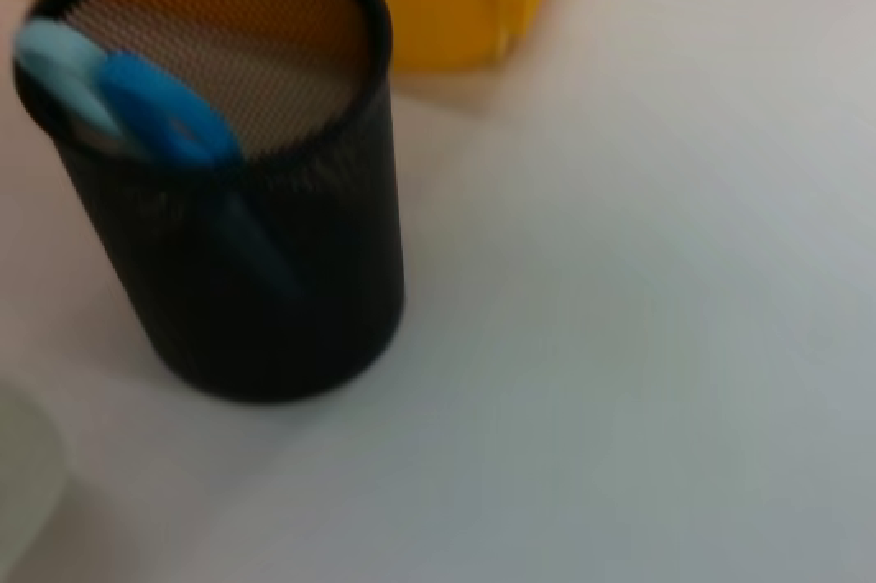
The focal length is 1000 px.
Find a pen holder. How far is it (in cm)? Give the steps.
Position in the image: (257, 265)
Endpoints: (79, 197), (394, 180)
Apparent span = sqrt((394 - 79)^2 + (197 - 180)^2) = 315 px
Actual span ≈ 7.5 cm
Depth = focal length * actual span / apparent span = 1000 * 7.5 / 315 = 23.8 cm
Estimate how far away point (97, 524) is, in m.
0.274
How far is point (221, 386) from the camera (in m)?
0.285
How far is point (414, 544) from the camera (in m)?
0.275
